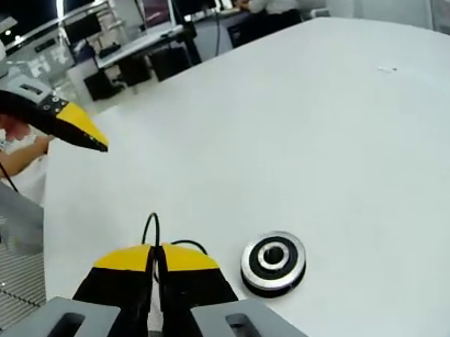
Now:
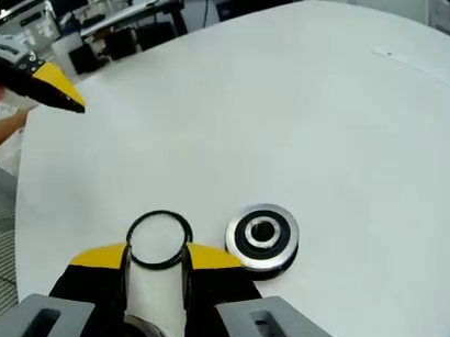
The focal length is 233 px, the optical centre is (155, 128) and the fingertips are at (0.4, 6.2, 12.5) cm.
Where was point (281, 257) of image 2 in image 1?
[290, 277]
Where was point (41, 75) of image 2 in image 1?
[64, 116]
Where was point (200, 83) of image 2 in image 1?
[215, 116]
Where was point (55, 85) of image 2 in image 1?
[78, 125]
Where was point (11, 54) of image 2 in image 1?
[35, 94]
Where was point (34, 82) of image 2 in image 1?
[58, 123]
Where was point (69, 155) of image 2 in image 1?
[93, 187]
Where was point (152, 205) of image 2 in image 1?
[172, 235]
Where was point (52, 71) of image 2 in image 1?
[74, 112]
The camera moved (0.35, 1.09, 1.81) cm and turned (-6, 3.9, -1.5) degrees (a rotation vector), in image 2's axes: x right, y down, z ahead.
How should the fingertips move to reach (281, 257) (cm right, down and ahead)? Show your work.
Match in image 1: (290, 277)
Lens distortion: too large to triangulate
Depth ≈ 9.2 cm
Right of the camera ≈ 6.4 cm
Down from the camera ≈ 6.6 cm
Offset = (right, down, depth) - fingertips = (6.4, 6.6, 9.2) - (0.4, 6.2, 12.5) = (6.0, 0.4, -3.3) cm
Between the fingers? no
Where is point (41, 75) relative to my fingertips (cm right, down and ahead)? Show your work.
Match in image 1: (64, 116)
Lens distortion: too large to triangulate
Depth ≈ 15.2 cm
Right of the camera ≈ -8.3 cm
Down from the camera ≈ -3.9 cm
Offset = (right, down, depth) - fingertips = (-8.3, -3.9, 15.2) - (0.4, 6.2, 12.5) = (-8.7, -10.1, 2.7) cm
Between the fingers? no
